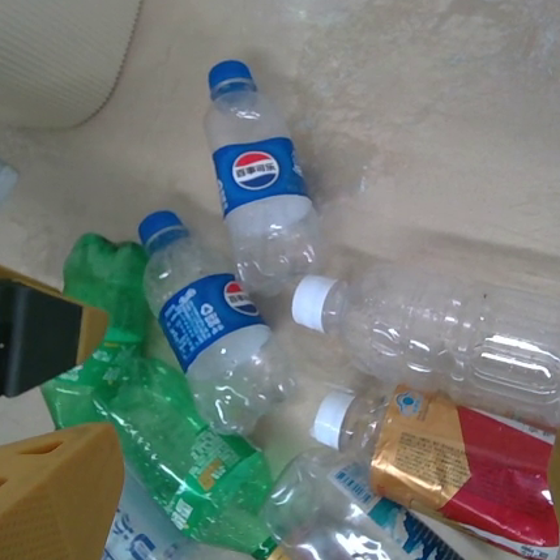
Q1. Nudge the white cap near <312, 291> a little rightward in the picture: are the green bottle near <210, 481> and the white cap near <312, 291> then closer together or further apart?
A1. further apart

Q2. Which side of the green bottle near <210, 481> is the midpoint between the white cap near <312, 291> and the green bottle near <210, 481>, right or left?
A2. right

